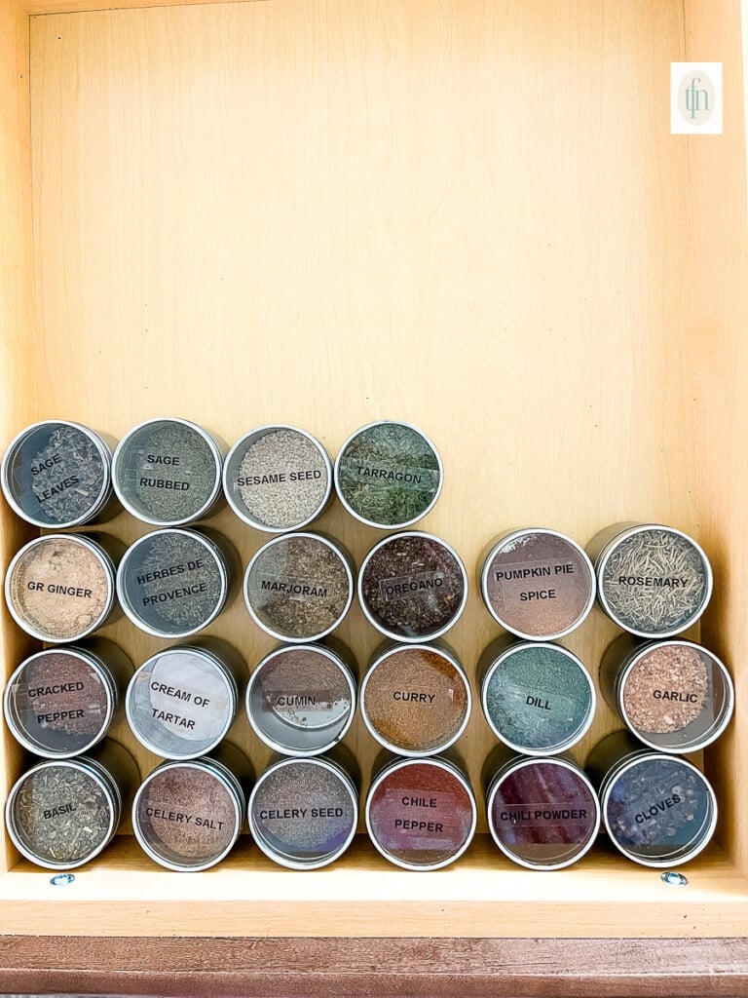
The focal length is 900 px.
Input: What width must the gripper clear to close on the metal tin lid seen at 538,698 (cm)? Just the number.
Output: 6.5
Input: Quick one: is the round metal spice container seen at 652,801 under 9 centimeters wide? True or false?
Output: True
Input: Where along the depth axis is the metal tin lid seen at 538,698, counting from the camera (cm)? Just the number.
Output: 50.9
